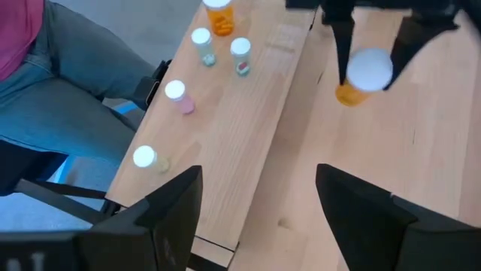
From the camera's view, which of left or right makes the statement 'the orange bottle at (x=222, y=16) lies to the ___ of the cap at (x=370, y=66)' true? -> left
In 'from the camera, the cap at (x=370, y=66) is on the ___ of the orange bottle at (x=222, y=16)', which option is incorrect, left or right? -> left
With one ping from a sonar on the camera, would it pick up the echo off the cap at (x=370, y=66) after the one off the orange bottle at (x=222, y=16)? -> no
Of the orange bottle at (x=222, y=16) and the cap at (x=370, y=66), is the orange bottle at (x=222, y=16) the one that isn't nearer the camera? -> yes
